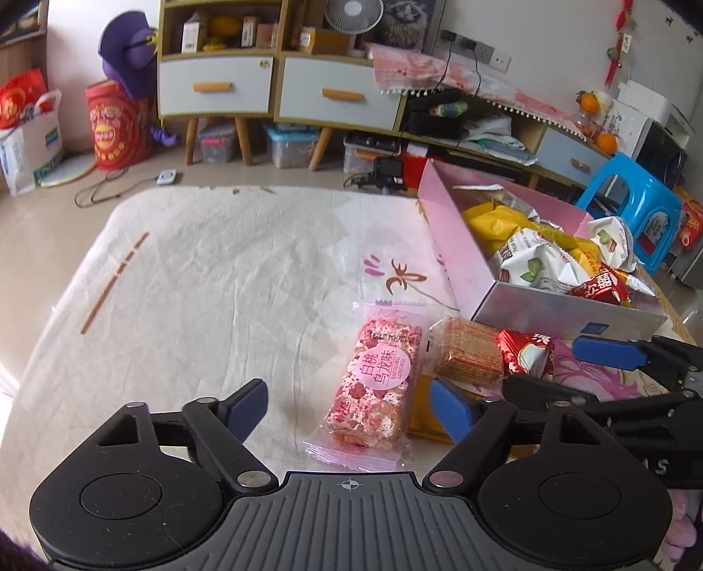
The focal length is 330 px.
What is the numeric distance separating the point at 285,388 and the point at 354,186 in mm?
968

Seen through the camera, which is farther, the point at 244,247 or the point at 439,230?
the point at 439,230

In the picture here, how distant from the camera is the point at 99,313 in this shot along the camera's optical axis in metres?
0.18

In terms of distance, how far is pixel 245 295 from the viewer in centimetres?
21.3

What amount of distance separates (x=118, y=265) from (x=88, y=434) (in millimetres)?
137

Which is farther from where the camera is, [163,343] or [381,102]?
[381,102]

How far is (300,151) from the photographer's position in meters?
1.02

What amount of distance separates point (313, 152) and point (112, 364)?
1033 mm

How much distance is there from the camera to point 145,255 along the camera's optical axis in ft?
0.72

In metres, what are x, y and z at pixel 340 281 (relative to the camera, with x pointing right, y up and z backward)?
(-0.008, 0.017, -0.238)

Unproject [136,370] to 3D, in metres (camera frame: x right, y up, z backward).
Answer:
(-0.126, -0.038, -0.159)

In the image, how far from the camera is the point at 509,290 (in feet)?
0.62

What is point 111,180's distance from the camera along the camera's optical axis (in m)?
0.87

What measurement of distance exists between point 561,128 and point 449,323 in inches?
47.00

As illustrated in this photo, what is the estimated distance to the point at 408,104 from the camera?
874 millimetres

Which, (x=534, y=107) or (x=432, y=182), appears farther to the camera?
(x=534, y=107)

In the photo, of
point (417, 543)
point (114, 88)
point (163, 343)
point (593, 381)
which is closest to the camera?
point (417, 543)

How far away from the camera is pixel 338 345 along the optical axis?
199mm

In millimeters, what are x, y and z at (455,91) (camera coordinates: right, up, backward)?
(328, 670, -838)

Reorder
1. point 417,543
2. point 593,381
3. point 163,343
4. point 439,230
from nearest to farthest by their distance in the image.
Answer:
point 417,543 → point 163,343 → point 593,381 → point 439,230

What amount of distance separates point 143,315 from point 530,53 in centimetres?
154.4

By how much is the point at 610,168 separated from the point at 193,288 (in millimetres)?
1359

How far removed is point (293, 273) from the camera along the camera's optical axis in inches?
9.23
